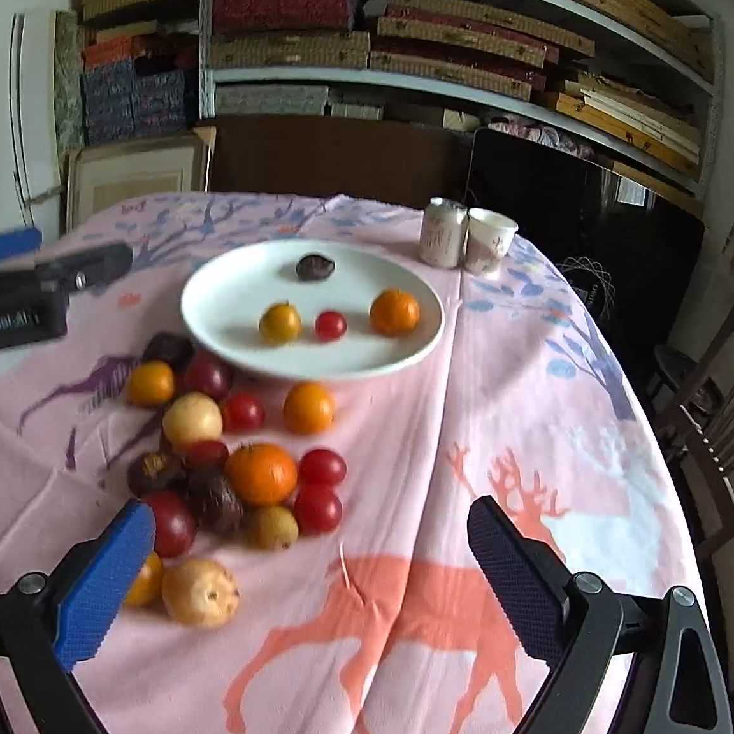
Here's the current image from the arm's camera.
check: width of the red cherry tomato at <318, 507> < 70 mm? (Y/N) Y
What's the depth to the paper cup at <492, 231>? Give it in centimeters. 45.2 cm
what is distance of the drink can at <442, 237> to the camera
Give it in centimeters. 48.7 cm
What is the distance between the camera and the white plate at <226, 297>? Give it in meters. 0.406 m
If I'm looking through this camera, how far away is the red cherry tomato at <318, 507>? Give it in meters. 0.222 m
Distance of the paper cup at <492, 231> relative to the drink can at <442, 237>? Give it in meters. 0.070 m
